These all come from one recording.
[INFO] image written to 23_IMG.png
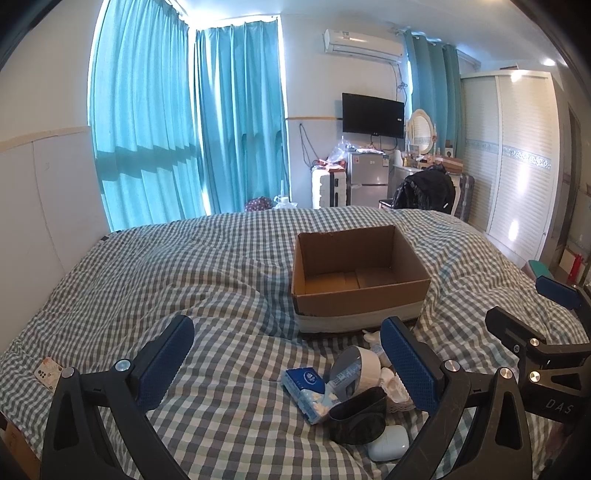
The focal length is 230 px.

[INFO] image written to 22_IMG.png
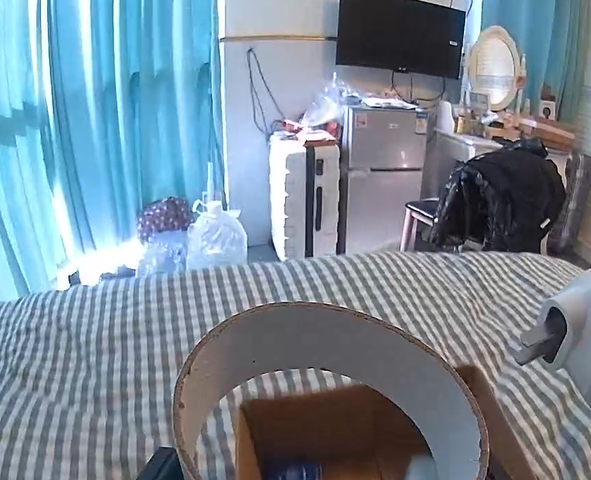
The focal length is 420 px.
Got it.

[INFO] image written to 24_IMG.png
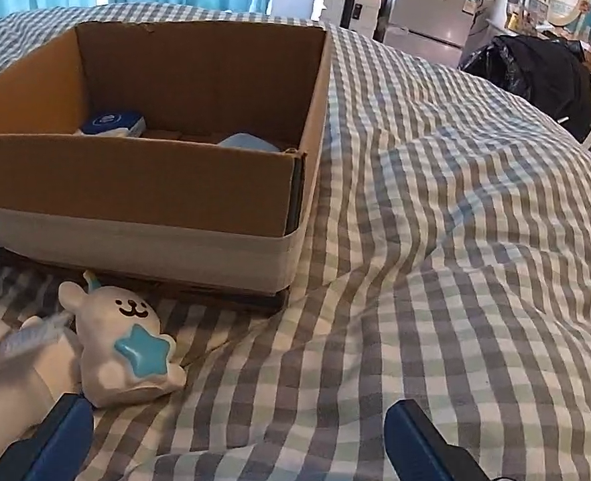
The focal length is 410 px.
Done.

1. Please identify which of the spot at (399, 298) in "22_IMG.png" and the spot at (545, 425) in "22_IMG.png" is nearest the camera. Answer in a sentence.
The nearer to the camera, of the spot at (399, 298) in "22_IMG.png" and the spot at (545, 425) in "22_IMG.png", is the spot at (545, 425) in "22_IMG.png".
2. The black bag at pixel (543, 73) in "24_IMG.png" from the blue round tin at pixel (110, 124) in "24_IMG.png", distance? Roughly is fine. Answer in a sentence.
In the real scene, the black bag at pixel (543, 73) in "24_IMG.png" and the blue round tin at pixel (110, 124) in "24_IMG.png" are separated by 124 centimetres, point to point.
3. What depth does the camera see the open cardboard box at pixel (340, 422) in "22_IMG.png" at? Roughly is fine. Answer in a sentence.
In camera coordinates, the open cardboard box at pixel (340, 422) in "22_IMG.png" has a depth of 35 centimetres.
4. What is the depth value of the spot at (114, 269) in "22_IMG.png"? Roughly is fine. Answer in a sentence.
The camera is separated from the spot at (114, 269) in "22_IMG.png" by 204 centimetres.
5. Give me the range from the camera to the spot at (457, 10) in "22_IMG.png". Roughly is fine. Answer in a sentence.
The range from the camera to the spot at (457, 10) in "22_IMG.png" is 202 centimetres.
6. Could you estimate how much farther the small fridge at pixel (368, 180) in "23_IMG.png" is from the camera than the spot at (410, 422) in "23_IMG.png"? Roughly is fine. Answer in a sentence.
Depth-wise, the small fridge at pixel (368, 180) in "23_IMG.png" exceeds the spot at (410, 422) in "23_IMG.png" by 177 centimetres.
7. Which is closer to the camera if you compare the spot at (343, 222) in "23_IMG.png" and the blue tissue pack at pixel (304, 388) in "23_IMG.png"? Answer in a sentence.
Comparing the spot at (343, 222) in "23_IMG.png" and the blue tissue pack at pixel (304, 388) in "23_IMG.png", the smaller distance from the camera belongs to the blue tissue pack at pixel (304, 388) in "23_IMG.png".
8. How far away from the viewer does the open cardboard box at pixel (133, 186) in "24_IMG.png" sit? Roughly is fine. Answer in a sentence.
The open cardboard box at pixel (133, 186) in "24_IMG.png" lies at roughly 17 centimetres from the camera.
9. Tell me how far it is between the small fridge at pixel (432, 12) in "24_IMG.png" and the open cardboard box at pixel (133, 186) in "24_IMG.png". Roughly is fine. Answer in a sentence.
In the real scene, the small fridge at pixel (432, 12) in "24_IMG.png" and the open cardboard box at pixel (133, 186) in "24_IMG.png" are separated by 192 centimetres, point to point.
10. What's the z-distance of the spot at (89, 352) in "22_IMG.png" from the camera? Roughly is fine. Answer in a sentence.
Seen from the camera, the spot at (89, 352) in "22_IMG.png" lies at a depth of 50 centimetres.
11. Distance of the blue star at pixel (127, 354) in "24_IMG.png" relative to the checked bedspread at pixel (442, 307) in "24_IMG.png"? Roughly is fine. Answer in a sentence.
The checked bedspread at pixel (442, 307) in "24_IMG.png" and the blue star at pixel (127, 354) in "24_IMG.png" sit about 16 centimetres from each other.
